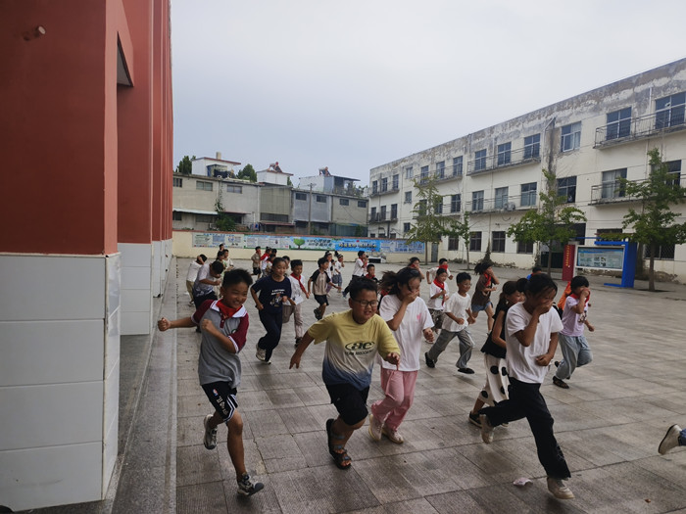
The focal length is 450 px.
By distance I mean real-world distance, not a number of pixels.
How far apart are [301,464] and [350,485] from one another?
0.47 metres

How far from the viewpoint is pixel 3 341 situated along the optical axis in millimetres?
2469

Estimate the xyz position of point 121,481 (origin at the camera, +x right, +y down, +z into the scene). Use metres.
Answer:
(-1.48, 1.50, 3.00)

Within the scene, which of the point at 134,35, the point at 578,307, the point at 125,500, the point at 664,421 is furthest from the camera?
the point at 134,35

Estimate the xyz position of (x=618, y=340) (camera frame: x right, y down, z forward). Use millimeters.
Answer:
(5681, 1715, 9273)

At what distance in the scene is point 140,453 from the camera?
11.1ft

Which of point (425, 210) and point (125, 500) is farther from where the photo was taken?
point (425, 210)

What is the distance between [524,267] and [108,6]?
33.4 metres

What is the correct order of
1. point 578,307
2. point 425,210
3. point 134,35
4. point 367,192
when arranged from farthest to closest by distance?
point 367,192 → point 425,210 → point 134,35 → point 578,307

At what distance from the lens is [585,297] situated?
5734 millimetres

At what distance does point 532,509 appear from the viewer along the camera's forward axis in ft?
10.1

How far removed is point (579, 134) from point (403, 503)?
3143cm

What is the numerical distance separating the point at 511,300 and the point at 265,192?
40633 millimetres

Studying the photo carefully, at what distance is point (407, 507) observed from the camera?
9.96 ft

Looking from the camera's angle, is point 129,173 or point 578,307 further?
point 129,173

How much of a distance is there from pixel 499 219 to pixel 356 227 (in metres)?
18.1

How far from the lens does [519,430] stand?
14.5 ft

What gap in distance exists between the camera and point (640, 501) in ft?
10.6

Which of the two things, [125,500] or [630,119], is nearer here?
[125,500]

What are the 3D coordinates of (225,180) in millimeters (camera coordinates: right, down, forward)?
(-10736, -7008, 41281)

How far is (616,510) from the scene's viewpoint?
3111 millimetres

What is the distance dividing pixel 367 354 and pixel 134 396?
2.55 m

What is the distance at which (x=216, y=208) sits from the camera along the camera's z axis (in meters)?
41.1
